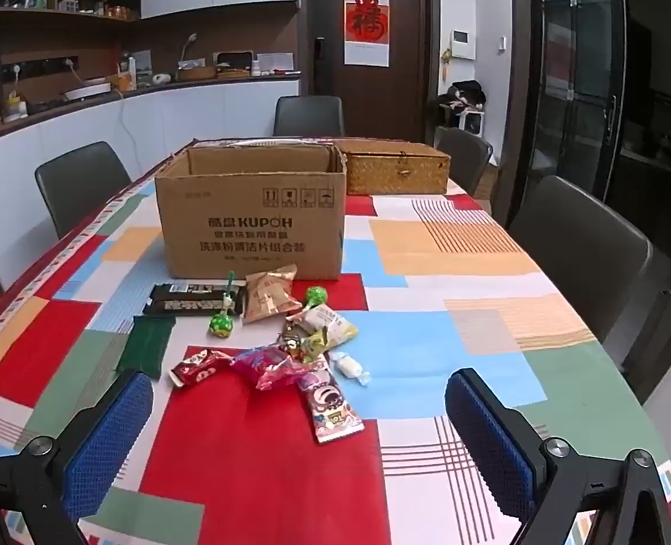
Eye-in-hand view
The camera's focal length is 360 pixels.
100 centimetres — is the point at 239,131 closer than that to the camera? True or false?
False
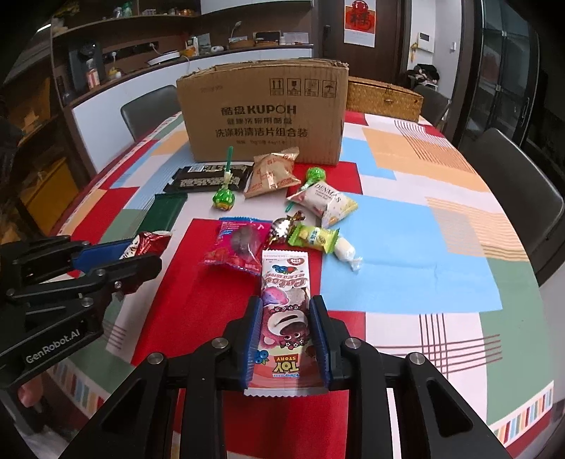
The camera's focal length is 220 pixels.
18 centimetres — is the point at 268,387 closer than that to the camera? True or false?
True
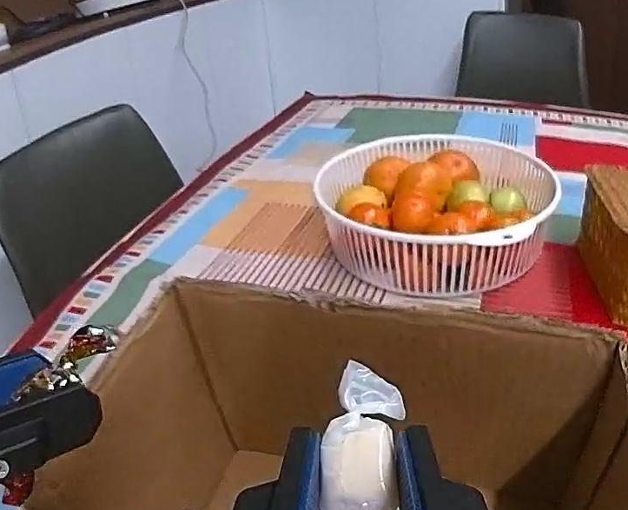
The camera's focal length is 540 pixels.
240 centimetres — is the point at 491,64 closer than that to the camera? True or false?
True
